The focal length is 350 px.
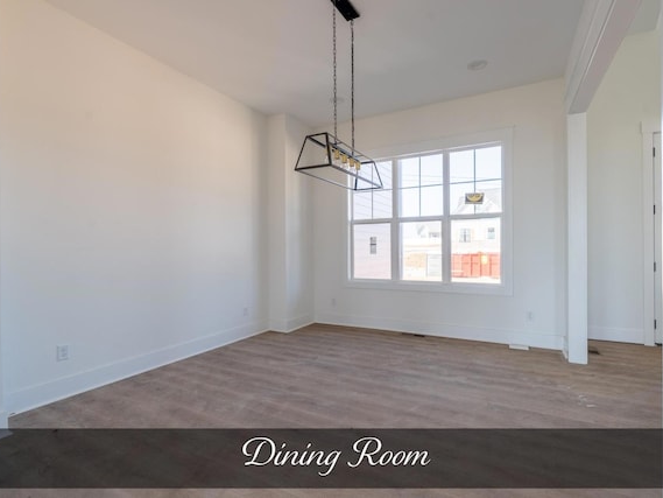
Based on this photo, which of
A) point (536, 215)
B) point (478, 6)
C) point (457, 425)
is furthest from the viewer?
point (536, 215)

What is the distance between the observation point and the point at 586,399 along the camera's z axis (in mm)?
2690

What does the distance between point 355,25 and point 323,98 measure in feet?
5.04

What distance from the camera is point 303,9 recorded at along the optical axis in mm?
2846

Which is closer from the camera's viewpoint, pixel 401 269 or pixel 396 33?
pixel 396 33

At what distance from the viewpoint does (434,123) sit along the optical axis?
4.75 metres

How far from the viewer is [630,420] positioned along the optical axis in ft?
7.70

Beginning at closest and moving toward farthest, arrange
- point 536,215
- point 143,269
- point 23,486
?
1. point 23,486
2. point 143,269
3. point 536,215

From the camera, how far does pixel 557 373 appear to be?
3.24 metres

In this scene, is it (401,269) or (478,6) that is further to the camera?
(401,269)

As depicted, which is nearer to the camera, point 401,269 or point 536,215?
point 536,215

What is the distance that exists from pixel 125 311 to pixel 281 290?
2129 millimetres

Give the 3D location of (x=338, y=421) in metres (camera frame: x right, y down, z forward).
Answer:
(0.05, 1.21, 2.42)

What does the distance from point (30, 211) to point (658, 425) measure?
187 inches

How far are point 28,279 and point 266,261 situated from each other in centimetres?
283

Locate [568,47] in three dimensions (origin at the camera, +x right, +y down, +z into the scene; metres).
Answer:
(2.32, -1.98, 3.35)

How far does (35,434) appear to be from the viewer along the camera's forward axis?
7.57 feet

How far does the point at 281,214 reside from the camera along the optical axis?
16.7 ft

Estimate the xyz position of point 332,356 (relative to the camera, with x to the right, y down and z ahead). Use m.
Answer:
(0.02, 1.21, 3.88)

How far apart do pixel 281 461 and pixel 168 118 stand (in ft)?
11.4

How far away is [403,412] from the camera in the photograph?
255cm

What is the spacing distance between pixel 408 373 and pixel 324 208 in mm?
3024

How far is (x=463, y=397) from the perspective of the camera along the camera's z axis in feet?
9.13
